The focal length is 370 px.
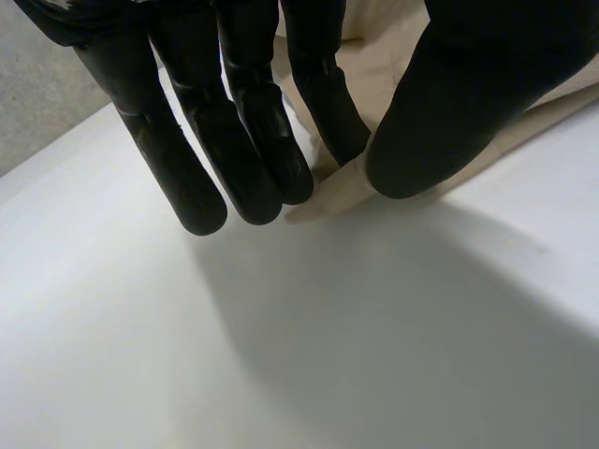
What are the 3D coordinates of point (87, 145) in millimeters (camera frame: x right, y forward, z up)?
(-249, 427, 96)

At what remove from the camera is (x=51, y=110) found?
50.5 centimetres

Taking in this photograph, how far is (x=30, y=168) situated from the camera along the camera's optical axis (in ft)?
1.523

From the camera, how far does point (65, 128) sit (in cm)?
52.2

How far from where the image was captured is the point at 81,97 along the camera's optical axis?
513 mm

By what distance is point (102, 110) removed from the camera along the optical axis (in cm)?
50.8

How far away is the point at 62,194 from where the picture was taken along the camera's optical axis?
0.362m

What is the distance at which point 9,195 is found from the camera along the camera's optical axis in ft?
1.396

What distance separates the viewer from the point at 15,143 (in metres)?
0.505

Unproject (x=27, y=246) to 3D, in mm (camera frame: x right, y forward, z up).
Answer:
(-234, 312, -16)

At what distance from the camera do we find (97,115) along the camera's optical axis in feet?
1.633

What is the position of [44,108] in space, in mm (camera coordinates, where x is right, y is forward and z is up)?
(-352, 501, 165)
